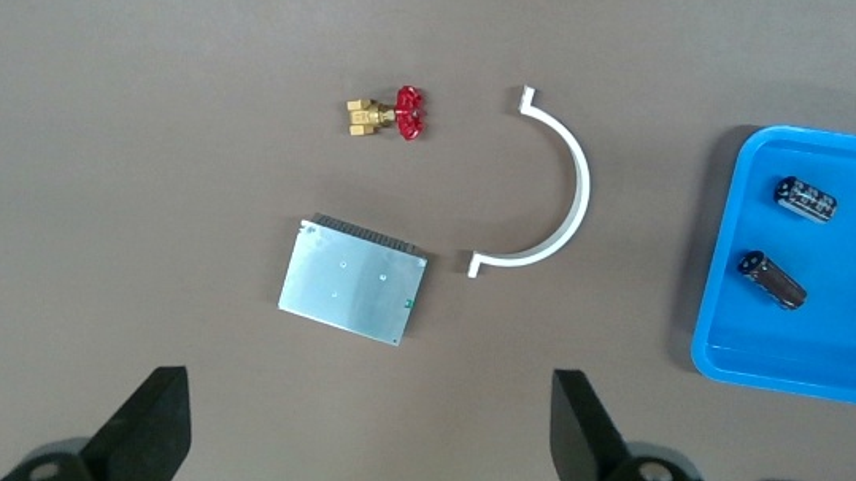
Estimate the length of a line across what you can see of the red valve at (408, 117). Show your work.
Actual size: about 5.1 cm
Edges: (408, 86), (408, 140)
Size in pixels = 140 - 86 = 54 px
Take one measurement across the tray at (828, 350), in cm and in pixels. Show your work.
Actual size: about 26.4 cm
Edges: (799, 393), (837, 134)
Size in pixels = sqrt((837 - 799)^2 + (393 - 134)^2) = 262 px
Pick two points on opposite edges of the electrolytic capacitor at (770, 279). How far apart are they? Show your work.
Actual size: about 7.1 cm
Edges: (745, 257), (801, 306)
Size in pixels = sqrt((801 - 745)^2 + (306 - 257)^2) = 74 px
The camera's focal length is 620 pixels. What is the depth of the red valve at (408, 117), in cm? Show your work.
Distance from the camera = focal length * actual size / size in pixels = 620 * 5.1 / 54 = 58.6 cm
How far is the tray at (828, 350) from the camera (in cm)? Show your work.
Distance from the camera = focal length * actual size / size in pixels = 620 * 26.4 / 262 = 62.5 cm
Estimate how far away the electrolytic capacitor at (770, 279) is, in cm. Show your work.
Distance from the camera = focal length * actual size / size in pixels = 620 * 7.1 / 74 = 59.5 cm
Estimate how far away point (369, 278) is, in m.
0.61
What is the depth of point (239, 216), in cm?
65.1
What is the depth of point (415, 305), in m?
0.66
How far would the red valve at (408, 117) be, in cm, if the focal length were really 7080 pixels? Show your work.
Distance from the camera = focal length * actual size / size in pixels = 7080 * 5.1 / 54 = 668.7 cm
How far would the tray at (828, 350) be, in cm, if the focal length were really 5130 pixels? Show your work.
Distance from the camera = focal length * actual size / size in pixels = 5130 * 26.4 / 262 = 516.9 cm
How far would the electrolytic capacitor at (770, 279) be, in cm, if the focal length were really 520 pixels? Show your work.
Distance from the camera = focal length * actual size / size in pixels = 520 * 7.1 / 74 = 49.9 cm
